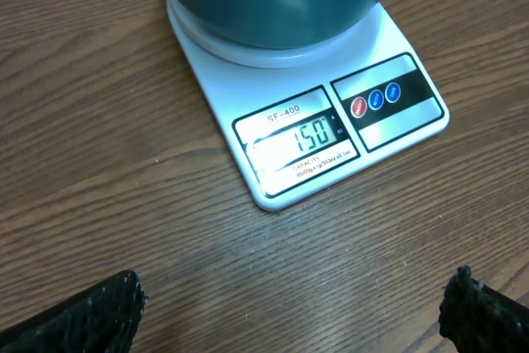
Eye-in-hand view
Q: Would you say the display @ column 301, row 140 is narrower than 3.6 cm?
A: Yes
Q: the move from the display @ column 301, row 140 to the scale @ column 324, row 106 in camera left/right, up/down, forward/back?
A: 1.6 cm to the right, then 2.4 cm up, then 0.7 cm forward
